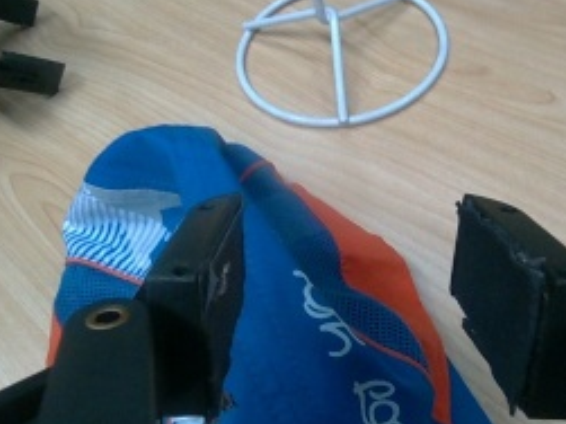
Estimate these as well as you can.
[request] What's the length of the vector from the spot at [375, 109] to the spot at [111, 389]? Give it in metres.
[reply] about 0.265 metres
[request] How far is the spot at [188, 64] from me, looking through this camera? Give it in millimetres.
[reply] about 348 millimetres
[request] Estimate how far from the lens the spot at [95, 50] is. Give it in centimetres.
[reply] about 37.5 centimetres
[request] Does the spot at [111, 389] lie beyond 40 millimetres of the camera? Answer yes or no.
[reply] yes
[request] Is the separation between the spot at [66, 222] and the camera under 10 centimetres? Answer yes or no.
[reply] no
